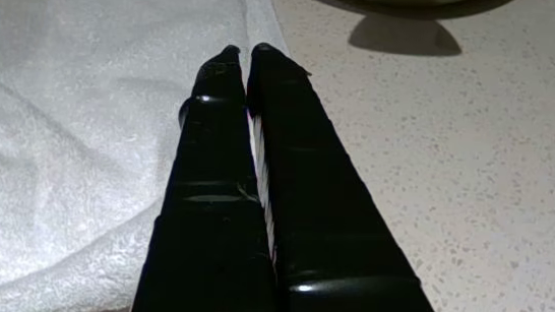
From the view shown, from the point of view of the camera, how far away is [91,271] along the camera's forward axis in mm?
306

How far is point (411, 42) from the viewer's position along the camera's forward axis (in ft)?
1.492

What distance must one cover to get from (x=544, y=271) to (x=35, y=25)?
34.0cm

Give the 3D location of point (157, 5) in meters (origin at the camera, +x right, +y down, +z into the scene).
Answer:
(-0.086, -0.106, 0.451)

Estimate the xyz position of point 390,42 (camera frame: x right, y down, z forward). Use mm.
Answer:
(76, -78, 453)

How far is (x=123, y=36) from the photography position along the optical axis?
16.85 inches

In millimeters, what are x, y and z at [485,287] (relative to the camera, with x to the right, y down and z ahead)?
(100, 64, 342)

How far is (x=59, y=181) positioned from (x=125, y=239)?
2.34 inches

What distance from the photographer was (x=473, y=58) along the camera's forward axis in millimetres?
447

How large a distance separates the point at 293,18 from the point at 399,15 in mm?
76

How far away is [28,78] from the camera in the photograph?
0.394 m

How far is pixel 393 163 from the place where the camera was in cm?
38.5

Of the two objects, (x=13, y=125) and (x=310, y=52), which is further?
(x=310, y=52)

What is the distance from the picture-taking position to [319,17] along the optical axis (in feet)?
1.527

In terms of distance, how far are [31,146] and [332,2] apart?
0.786 feet

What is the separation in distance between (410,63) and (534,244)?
0.460 ft

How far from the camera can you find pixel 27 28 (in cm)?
42.3

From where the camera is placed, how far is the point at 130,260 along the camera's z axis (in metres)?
0.310

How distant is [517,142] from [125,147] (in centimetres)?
22.9
